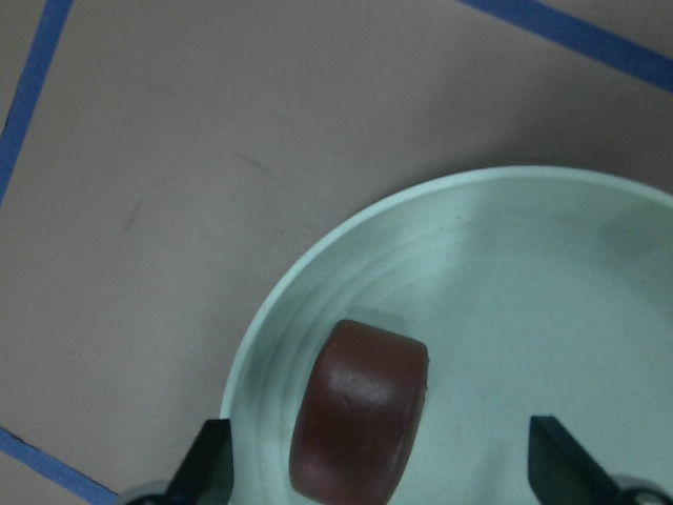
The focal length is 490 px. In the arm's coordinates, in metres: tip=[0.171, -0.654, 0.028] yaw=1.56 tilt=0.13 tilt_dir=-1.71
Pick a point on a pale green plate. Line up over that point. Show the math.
Pale green plate: pixel (529, 274)
Spot straight below the gripper: (377, 428)
Error right in the picture ~ 0.052 m
Error up in the picture ~ 0.049 m
Picture right, in the arm's axes = (cos(yaw), sin(yaw)) = (cos(1.56), sin(1.56)) = (0.011, 1.000)
Picture up, in the arm's axes = (-sin(yaw), cos(yaw)) = (-1.000, 0.011)
Move = error right * picture right + error up * picture up = 0.052 * (0.011, 1.000) + 0.049 * (-1.000, 0.011) = (-0.048, 0.053) m
Goal = tip + move = (0.171, -0.654) + (-0.048, 0.053) = (0.123, -0.601) m
Distance to move = sqrt((-0.048)**2 + 0.053**2) = 0.072 m
Lined up already (within 0.02 m)? 0.072 >= 0.02, so no
